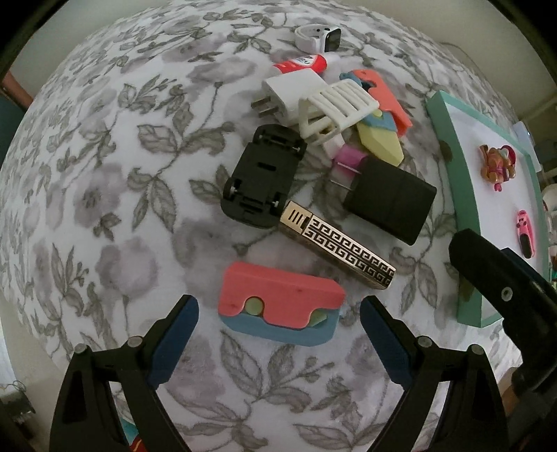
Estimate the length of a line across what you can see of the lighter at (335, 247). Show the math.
Actual size ~ 1.6 cm
Opposite edges: (330, 256), (345, 234)
Size in the image = sqrt((345 - 330)**2 + (256 - 234)**2) = 27 px
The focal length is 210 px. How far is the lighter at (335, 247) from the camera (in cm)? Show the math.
Distance = focal length * actual size / size in the image = 210 * 1.6 / 27 = 12.4 cm
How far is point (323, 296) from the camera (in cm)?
11.5
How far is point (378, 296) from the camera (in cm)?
13.6
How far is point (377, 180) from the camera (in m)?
0.111
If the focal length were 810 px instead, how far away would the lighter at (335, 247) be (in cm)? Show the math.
Distance = focal length * actual size / size in the image = 810 * 1.6 / 27 = 48.0 cm
